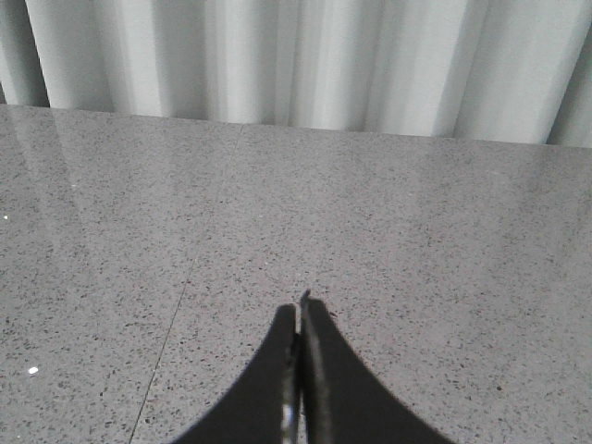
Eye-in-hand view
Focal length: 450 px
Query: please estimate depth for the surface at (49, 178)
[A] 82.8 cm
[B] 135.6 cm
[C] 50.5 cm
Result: [C] 50.5 cm
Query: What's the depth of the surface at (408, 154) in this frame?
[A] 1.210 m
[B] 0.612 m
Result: [B] 0.612 m
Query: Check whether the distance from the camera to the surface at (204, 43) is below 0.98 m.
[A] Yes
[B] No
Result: [A] Yes
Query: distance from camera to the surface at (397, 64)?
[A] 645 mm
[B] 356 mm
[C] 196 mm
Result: [A] 645 mm
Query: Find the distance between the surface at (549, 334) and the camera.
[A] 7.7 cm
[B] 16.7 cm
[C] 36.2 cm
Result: [C] 36.2 cm
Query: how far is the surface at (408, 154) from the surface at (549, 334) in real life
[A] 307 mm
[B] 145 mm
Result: [A] 307 mm
